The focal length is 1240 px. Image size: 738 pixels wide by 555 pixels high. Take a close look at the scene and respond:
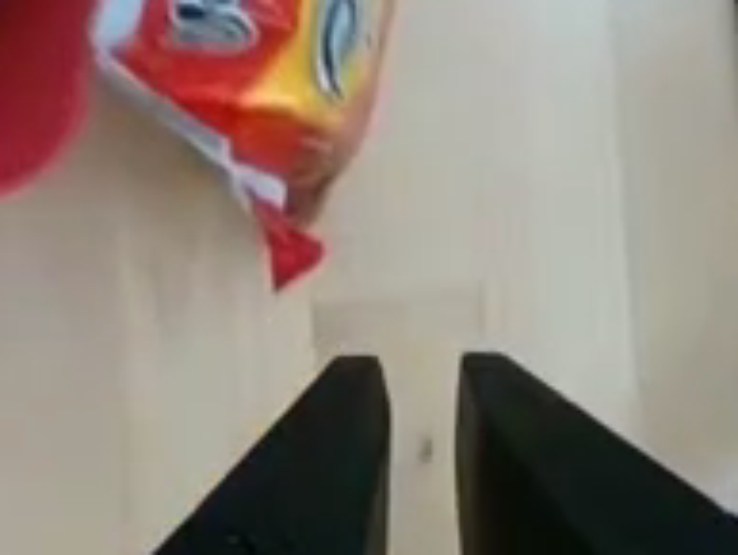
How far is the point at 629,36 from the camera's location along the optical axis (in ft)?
1.11

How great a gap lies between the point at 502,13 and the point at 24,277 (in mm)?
140

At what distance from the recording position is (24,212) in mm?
262

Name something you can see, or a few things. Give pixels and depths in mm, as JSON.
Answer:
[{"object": "red tray", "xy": [1, 124], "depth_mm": 200}]

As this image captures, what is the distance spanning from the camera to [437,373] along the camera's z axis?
312mm

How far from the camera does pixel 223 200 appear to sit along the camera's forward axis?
0.28m

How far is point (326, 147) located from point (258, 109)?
19mm

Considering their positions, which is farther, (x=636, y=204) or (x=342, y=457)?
(x=636, y=204)

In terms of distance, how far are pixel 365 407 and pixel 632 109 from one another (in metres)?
0.26

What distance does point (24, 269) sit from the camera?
26.2 cm

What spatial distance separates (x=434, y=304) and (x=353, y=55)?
0.12 metres

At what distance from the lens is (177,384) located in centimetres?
27.9

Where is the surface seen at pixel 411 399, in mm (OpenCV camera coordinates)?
(10, 29, 308)

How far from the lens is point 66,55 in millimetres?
205

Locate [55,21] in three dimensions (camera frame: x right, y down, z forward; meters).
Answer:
(-0.055, -0.045, 0.211)

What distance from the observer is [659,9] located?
1.128ft

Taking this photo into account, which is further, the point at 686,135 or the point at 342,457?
the point at 686,135
